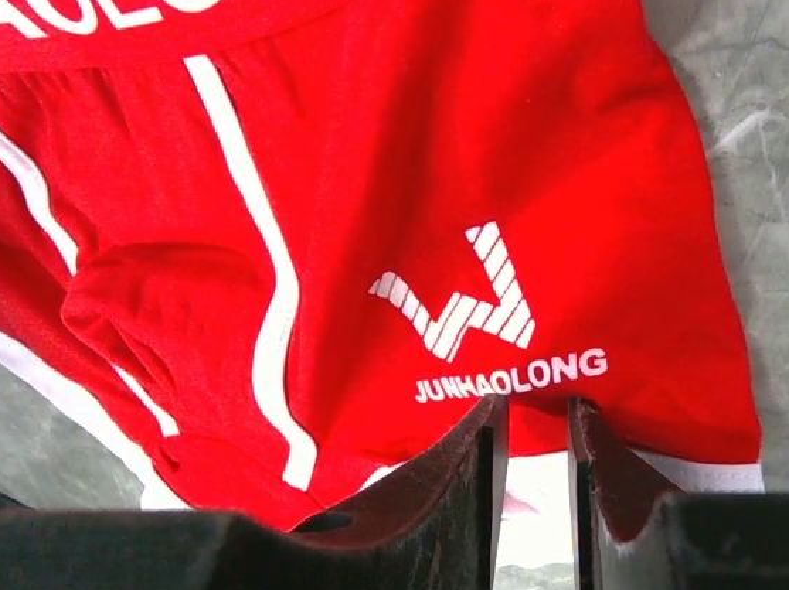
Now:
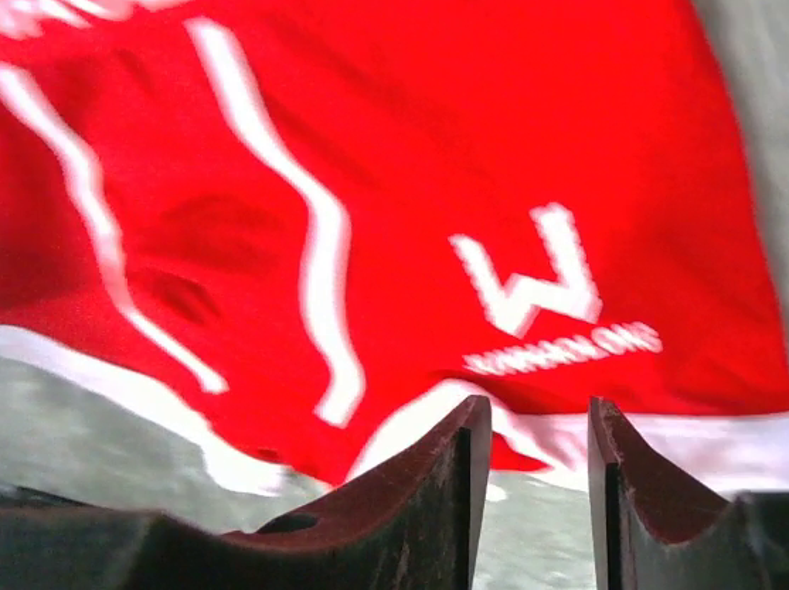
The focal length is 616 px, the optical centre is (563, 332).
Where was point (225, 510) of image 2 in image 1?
hidden
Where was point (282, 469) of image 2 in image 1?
hidden
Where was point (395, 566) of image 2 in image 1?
on the gripper
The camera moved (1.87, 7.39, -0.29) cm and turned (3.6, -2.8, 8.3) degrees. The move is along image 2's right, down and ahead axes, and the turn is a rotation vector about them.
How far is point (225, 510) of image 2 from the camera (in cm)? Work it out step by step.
In image 1: hidden, so can't triangulate
Depth ≈ 32.2 cm
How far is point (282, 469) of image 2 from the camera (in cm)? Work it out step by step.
In image 1: hidden, so can't triangulate
Depth ≈ 27.1 cm
